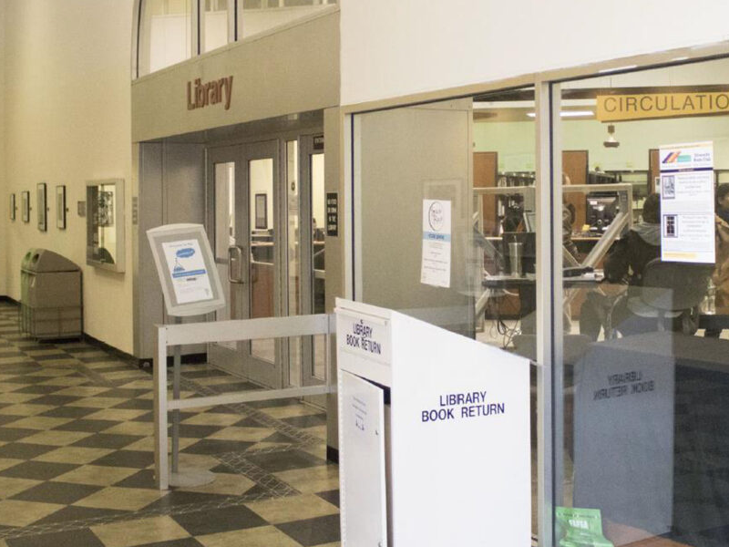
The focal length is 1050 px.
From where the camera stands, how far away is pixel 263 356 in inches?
321

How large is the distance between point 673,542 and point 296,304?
14.6 ft

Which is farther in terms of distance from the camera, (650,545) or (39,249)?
(39,249)

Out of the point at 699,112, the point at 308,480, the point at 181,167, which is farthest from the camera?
the point at 181,167

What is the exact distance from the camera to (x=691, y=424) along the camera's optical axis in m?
3.39

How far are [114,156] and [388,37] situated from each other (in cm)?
574

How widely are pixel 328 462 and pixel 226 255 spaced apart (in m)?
3.48

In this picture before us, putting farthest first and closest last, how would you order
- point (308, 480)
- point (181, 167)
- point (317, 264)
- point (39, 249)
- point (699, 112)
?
point (39, 249) → point (181, 167) → point (317, 264) → point (308, 480) → point (699, 112)

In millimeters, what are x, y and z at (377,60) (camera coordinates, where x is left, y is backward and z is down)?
(-64, -5028, -1020)

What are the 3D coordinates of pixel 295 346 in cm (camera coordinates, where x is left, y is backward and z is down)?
(50, -765, 53)

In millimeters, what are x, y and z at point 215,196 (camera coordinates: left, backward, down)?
(1297, -9235, -672)

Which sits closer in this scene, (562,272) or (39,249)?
(562,272)

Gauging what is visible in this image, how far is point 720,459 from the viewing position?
3282mm

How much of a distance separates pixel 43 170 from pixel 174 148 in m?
4.67

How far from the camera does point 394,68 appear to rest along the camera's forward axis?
4.84 meters

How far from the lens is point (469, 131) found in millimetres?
4373

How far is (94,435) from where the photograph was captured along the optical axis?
664 centimetres

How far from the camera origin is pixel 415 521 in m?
3.02

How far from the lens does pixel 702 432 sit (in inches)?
132

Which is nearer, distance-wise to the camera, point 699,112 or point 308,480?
point 699,112

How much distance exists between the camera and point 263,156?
26.4 ft

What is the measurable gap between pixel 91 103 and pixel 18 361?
8.91ft

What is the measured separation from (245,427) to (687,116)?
4.28m
